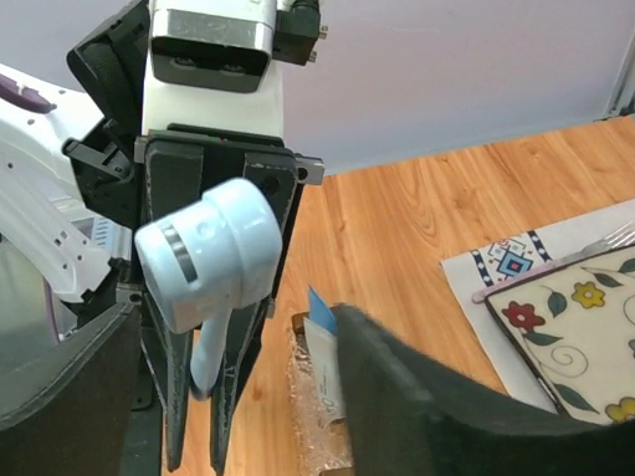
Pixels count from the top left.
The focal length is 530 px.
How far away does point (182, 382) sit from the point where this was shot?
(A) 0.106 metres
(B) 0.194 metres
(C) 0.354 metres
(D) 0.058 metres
(B)
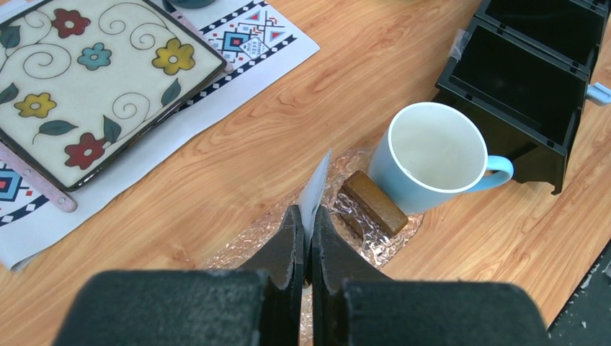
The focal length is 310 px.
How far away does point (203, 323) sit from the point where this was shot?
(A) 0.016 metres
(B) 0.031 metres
(B)
